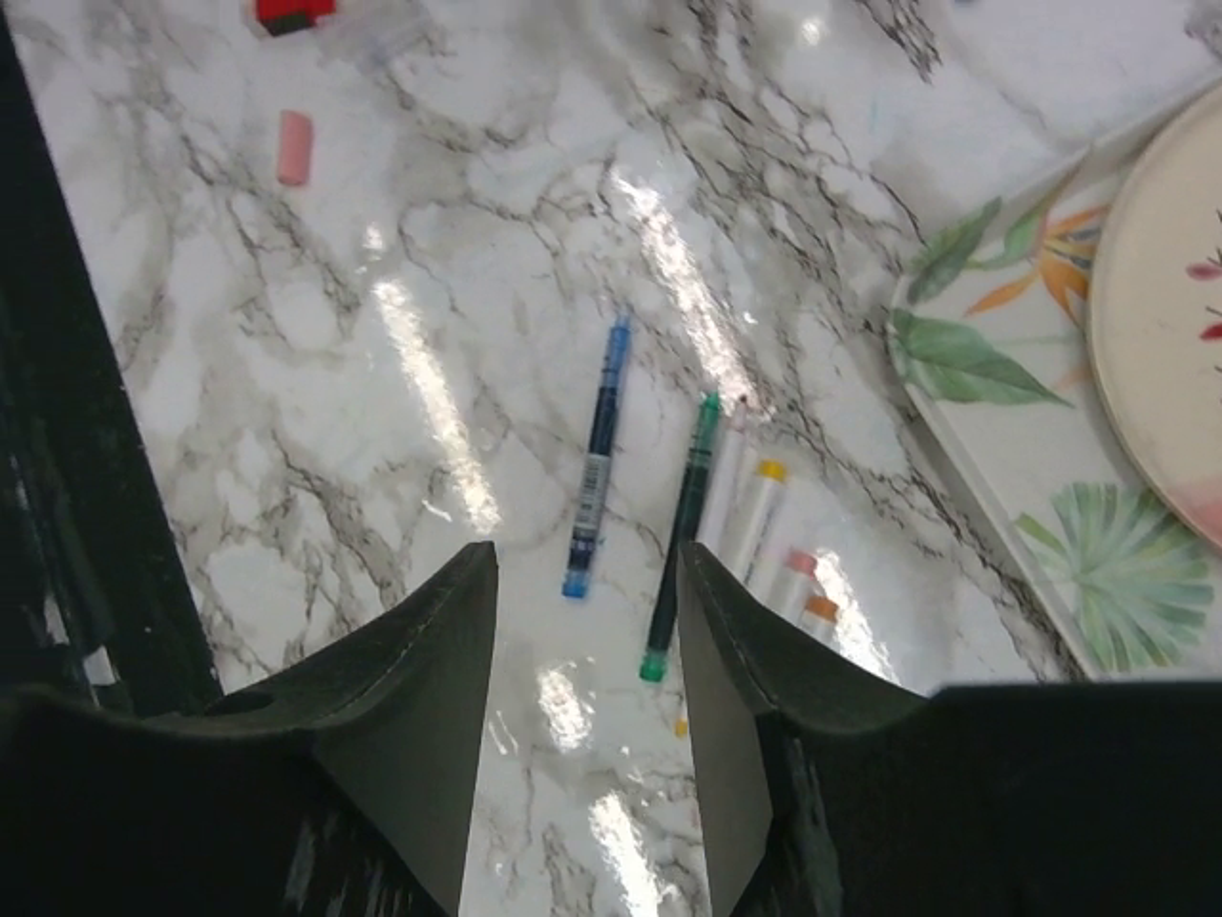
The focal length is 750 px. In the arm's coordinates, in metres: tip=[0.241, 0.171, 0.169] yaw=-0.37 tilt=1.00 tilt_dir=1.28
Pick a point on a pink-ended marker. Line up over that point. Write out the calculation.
Pink-ended marker: at (294, 125)
Where the gripper would land: (647, 559)
Offset right in the image ≈ -0.157 m
Offset up in the image ≈ 0.197 m
Image right, in the arm's axes = (cos(yaw), sin(yaw)) = (cos(-0.37), sin(-0.37)) = (0.932, -0.362)
Image up, in the arm's axes = (-sin(yaw), cos(yaw)) = (0.362, 0.932)
Move = offset right × image right + offset up × image up = -0.157 × (0.932, -0.362) + 0.197 × (0.362, 0.932) = (-0.075, 0.240) m
Target = tip + move = (0.241, 0.171) + (-0.075, 0.240) = (0.166, 0.411) m
Length of the move = √((-0.075)² + 0.240²) = 0.251 m
Lined up before the move (within 0.02 m)? 0.251 ≥ 0.02, so no
